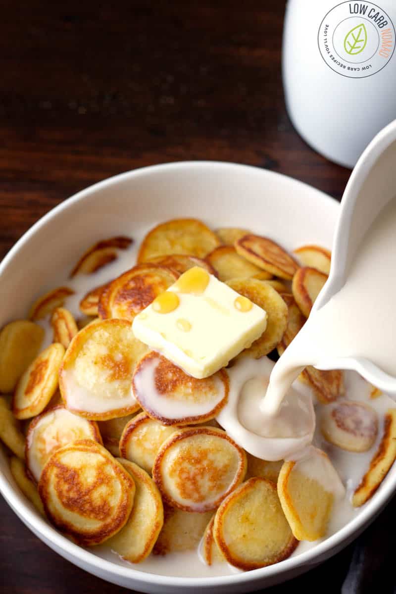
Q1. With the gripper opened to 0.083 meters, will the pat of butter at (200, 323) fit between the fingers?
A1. Yep

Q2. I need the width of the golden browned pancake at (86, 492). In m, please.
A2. 0.031

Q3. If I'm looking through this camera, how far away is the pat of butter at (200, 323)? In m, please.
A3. 0.350

